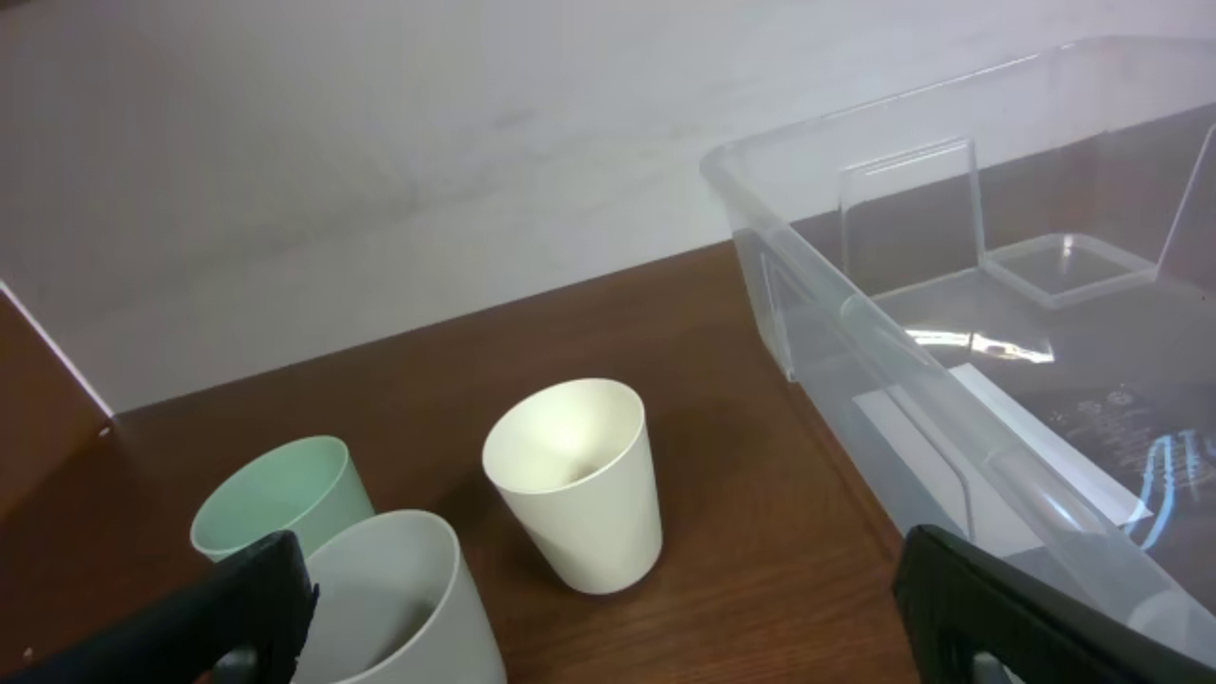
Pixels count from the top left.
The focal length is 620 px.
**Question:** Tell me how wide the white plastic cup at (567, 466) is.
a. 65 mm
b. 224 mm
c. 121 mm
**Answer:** a.

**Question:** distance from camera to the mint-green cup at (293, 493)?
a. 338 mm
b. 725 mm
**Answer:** a.

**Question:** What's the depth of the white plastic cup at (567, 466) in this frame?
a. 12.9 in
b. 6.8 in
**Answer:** a.

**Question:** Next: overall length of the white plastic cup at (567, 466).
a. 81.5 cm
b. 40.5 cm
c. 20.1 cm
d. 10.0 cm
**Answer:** d.

